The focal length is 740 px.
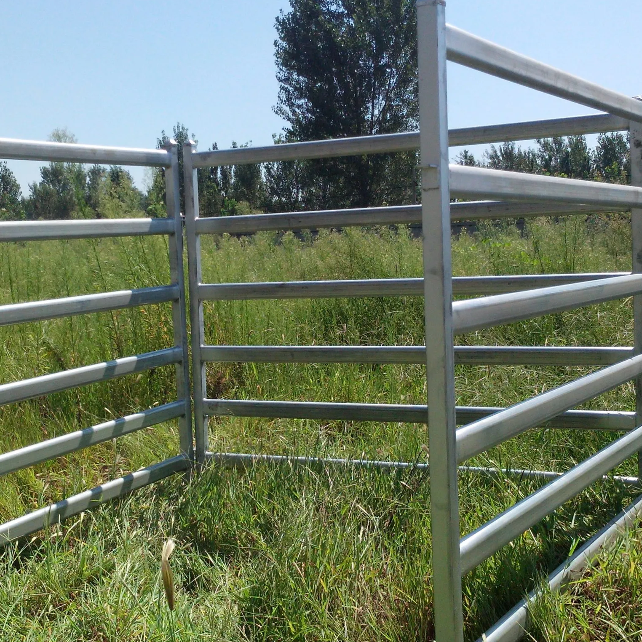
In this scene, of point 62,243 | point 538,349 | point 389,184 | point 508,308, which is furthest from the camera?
point 389,184

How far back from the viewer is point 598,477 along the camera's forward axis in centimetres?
245

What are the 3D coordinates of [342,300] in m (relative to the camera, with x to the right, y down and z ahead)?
(0.16, -0.16, 5.63)

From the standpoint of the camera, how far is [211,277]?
5.78 metres

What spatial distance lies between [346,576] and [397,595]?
17 centimetres

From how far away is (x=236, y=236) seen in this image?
39.1 feet

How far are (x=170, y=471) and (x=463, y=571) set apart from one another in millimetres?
1769

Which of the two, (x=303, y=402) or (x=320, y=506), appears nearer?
(x=320, y=506)

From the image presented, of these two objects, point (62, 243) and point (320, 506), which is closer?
point (320, 506)

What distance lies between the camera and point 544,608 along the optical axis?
6.34ft

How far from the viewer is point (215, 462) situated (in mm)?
3199

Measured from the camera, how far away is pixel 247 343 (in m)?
4.85

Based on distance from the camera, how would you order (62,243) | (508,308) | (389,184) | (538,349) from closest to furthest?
(508,308) < (538,349) < (62,243) < (389,184)

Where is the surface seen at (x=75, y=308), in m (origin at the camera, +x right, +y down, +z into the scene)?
(-0.90, -0.05, 2.67)

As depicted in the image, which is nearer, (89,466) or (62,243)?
(89,466)

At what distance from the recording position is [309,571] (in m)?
2.14

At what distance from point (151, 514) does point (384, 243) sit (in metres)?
5.43

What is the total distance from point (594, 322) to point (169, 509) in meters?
3.13

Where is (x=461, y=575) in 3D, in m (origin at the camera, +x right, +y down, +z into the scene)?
(0.32, 0.58, 1.74)

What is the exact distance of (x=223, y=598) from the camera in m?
2.20

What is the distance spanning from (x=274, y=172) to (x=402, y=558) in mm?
29358

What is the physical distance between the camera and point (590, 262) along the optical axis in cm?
597

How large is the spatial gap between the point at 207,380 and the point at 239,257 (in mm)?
2796
